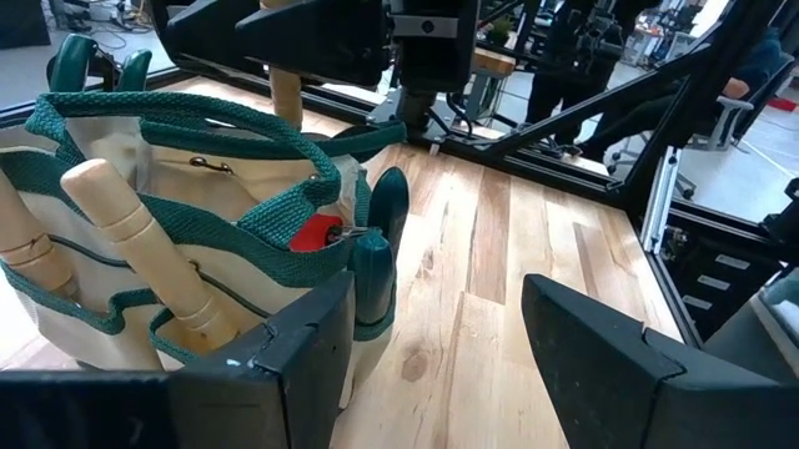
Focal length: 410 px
fingers-to-pale wooden handle at <95, 186> vertical offset, gripper frame (millimeters; use signs: + is up) ... 28
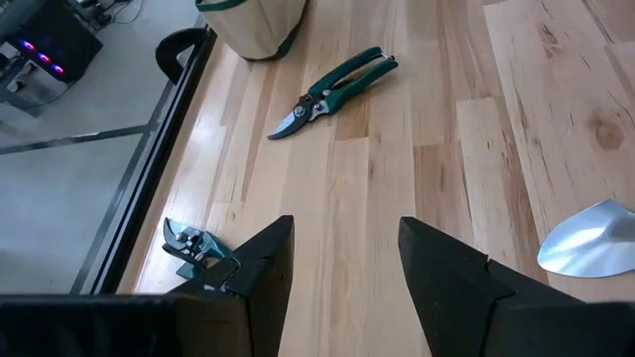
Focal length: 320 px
fingers-to-trowel at <587, 249> vertical offset, gripper frame (millimeters; count up as positive) ... -65
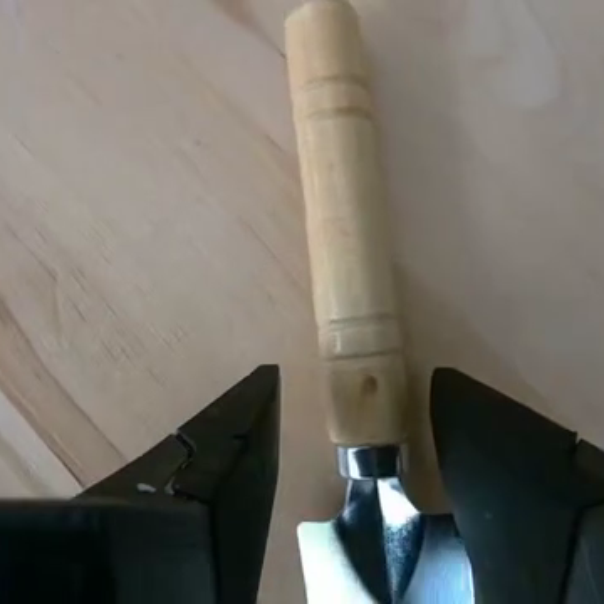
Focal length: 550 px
fingers-to-wooden handle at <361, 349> vertical offset, gripper frame (millimeters; use signs: + is up) ... 9
